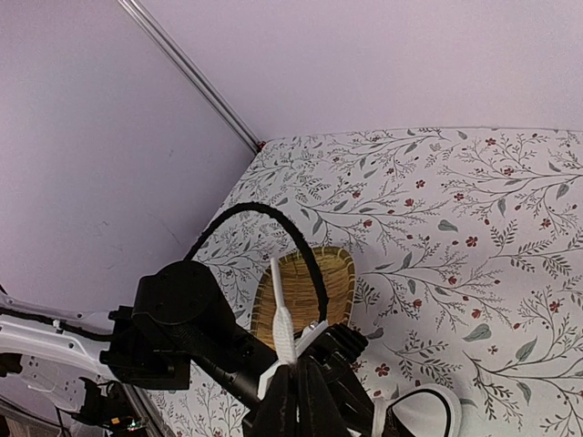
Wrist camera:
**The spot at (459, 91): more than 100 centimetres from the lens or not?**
No

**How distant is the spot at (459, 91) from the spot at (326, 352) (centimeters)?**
It comes to 47.0 centimetres.

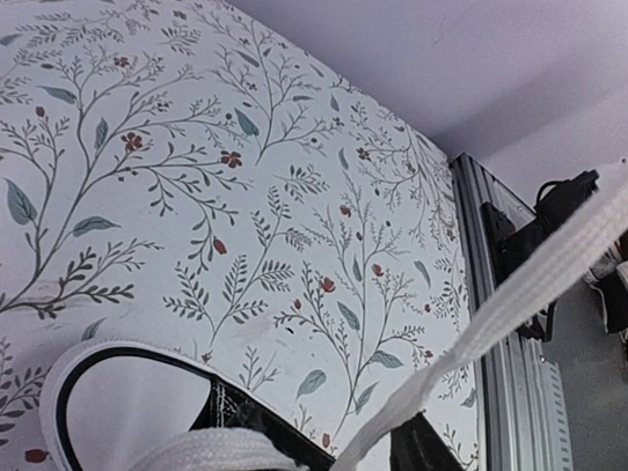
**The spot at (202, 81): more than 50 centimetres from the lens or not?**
No

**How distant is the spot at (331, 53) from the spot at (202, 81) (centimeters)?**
It comes to 24.2 centimetres.

